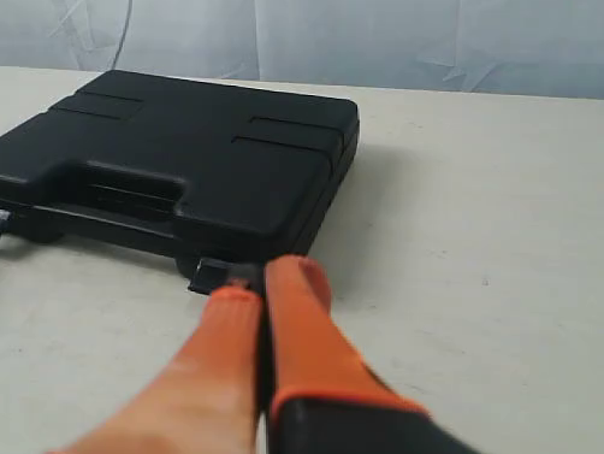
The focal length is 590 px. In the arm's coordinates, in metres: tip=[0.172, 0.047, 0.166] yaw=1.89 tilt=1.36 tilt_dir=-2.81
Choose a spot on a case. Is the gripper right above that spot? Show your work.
Case: pixel (167, 160)
Spot straight below the gripper: below the picture
Offset right in the picture ~ -0.080 m
Offset up in the picture ~ 0.292 m
Picture right, in the arm's axes = (cos(yaw), sin(yaw)) = (cos(1.89), sin(1.89)) = (-0.314, 0.949)
Picture up, in the arm's axes = (-sin(yaw), cos(yaw)) = (-0.949, -0.314)
Move = offset right * picture right + offset up * picture up = -0.080 * (-0.314, 0.949) + 0.292 * (-0.949, -0.314) = (-0.252, -0.168) m
New position = tip + move = (0.172, 0.047) + (-0.252, -0.168) = (-0.080, -0.121) m
Length of the move = sqrt((-0.252)**2 + (-0.168)**2) = 0.303 m
Lined up (within 0.02 m)? 0.303 >= 0.02, so no
